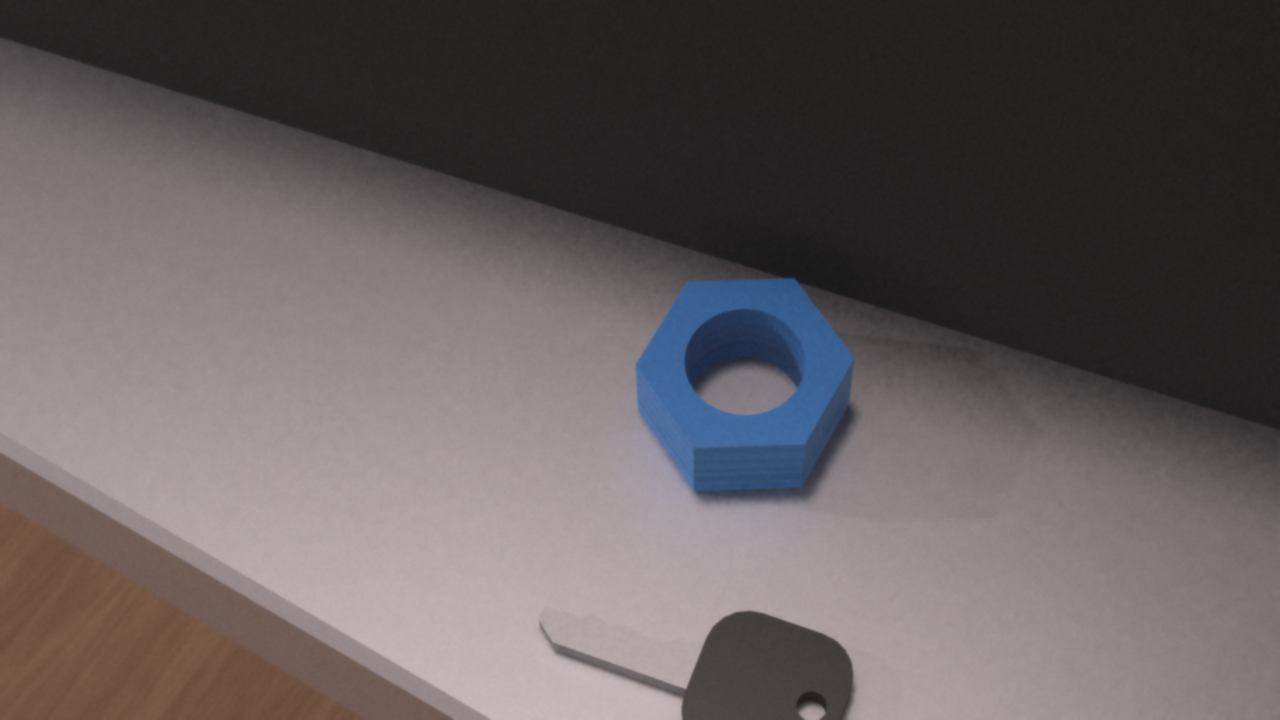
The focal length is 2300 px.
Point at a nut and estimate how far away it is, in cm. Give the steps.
Position in the image: (752, 332)
Endpoints: (637, 388), (851, 381)
Size in pixels = √((851 − 637)² + (388 − 381)²) = 214 px
Actual size ≈ 2.9 cm
Depth = focal length × actual size ÷ size in pixels = 2300 × 2.9 ÷ 214 = 31.2 cm
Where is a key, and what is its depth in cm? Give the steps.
Position in the image: (722, 669)
Endpoints: (591, 662), (852, 668)
Size in pixels = √((852 − 591)² + (668 − 662)²) = 261 px
Actual size ≈ 3.4 cm
Depth = focal length × actual size ÷ size in pixels = 2300 × 3.4 ÷ 261 = 30.0 cm
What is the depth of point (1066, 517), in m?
0.314
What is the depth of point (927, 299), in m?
0.324
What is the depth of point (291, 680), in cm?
129.0
